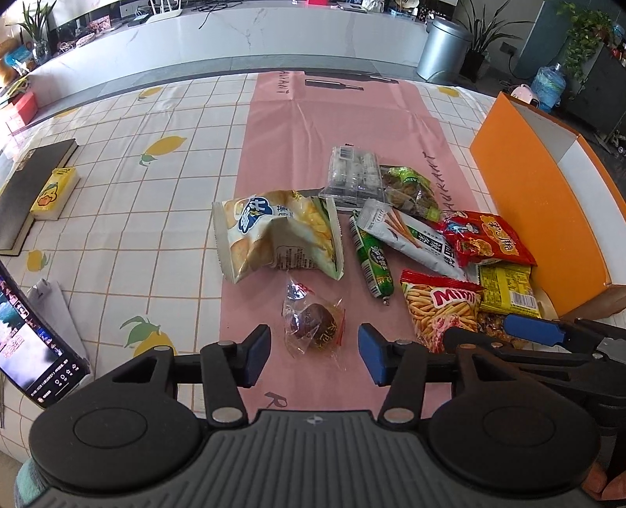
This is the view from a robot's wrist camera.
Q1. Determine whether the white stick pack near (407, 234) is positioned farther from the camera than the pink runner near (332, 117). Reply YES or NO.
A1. NO.

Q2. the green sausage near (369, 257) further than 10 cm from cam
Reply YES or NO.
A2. YES.

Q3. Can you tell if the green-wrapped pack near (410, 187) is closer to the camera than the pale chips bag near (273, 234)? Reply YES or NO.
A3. NO.

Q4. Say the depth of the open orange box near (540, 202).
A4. Estimated at 24.7 cm.

